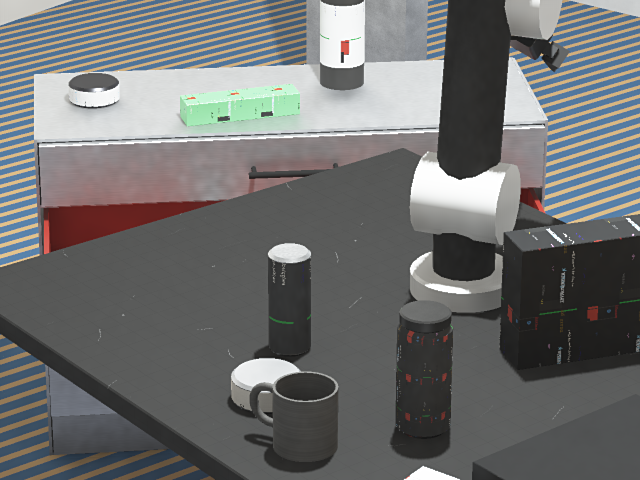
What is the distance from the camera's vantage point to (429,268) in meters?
3.106

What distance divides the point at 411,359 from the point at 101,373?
420mm

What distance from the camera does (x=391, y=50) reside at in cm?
495.7

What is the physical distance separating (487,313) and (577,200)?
2.065 metres

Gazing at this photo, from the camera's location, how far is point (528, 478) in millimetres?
2589

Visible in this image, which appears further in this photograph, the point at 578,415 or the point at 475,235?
the point at 475,235

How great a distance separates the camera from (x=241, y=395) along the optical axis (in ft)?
9.223

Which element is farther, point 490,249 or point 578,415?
point 490,249

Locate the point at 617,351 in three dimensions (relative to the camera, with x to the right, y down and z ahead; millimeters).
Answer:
(370, 139, 2953)

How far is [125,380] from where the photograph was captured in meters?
2.891

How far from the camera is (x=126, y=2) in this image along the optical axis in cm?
630.5

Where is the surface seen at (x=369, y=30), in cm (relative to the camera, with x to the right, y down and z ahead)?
(10.4, -44.1, 499.9)

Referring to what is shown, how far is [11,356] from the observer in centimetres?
441.4

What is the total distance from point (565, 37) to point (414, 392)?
11.279ft

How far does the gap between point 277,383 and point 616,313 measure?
0.469m

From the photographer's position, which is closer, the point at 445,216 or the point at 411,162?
the point at 445,216

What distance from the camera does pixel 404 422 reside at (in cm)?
275.4

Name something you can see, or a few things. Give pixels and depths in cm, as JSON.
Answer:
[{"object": "can", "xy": [289, 299], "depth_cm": 291.3}, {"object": "jar", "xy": [424, 369], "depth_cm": 271.5}]
